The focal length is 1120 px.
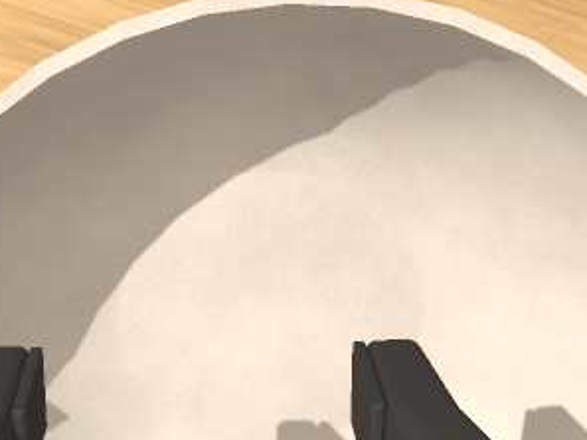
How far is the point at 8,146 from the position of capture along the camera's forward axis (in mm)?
208

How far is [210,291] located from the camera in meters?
0.257

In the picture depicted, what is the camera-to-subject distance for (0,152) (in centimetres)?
20.8

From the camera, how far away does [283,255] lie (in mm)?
256

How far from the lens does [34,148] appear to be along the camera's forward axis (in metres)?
0.216

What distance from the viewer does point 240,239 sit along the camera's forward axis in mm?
253

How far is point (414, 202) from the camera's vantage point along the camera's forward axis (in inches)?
9.98

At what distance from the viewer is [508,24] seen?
9.67 inches
